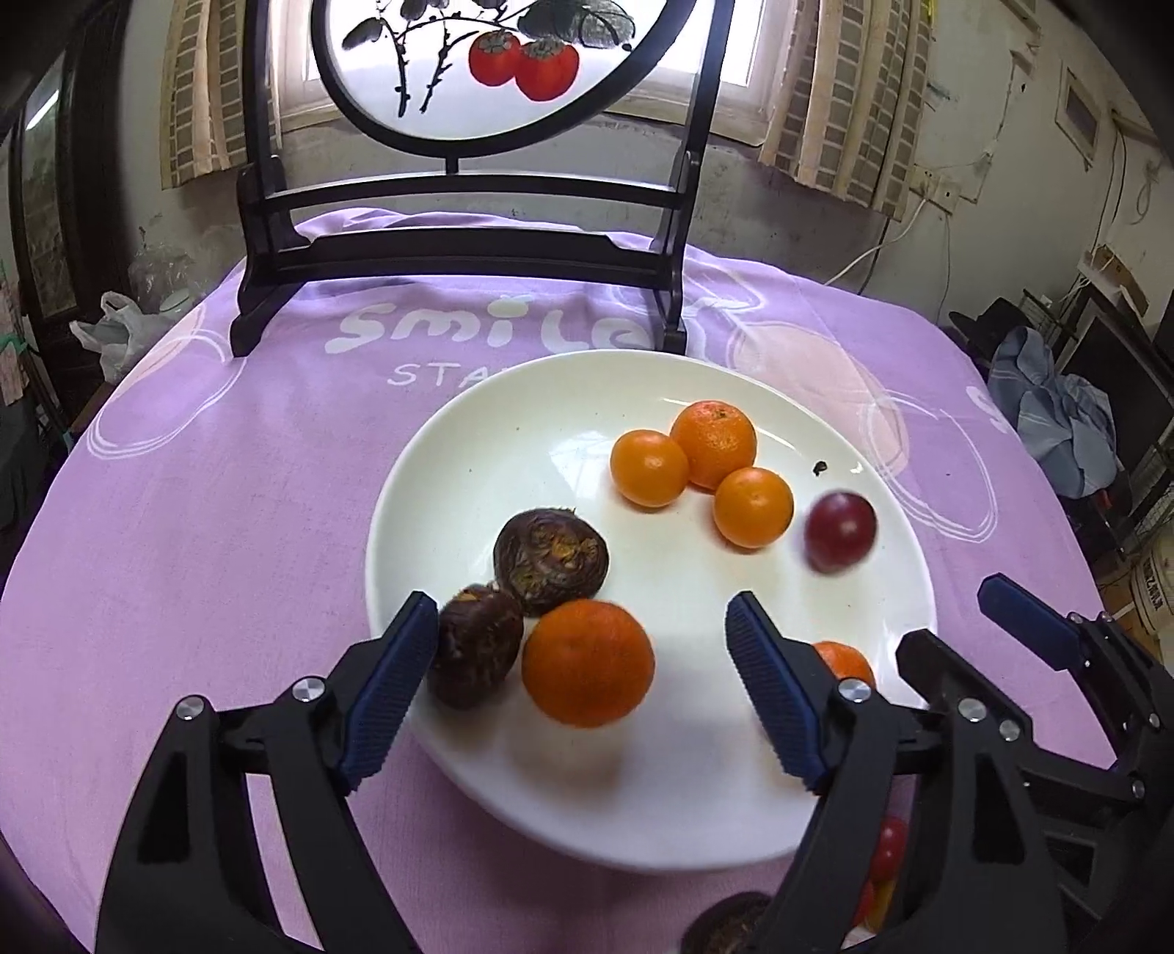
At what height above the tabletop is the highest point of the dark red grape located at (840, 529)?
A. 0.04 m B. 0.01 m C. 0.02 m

A. 0.04 m

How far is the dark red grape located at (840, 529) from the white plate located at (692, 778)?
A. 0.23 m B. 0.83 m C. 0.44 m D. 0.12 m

D. 0.12 m

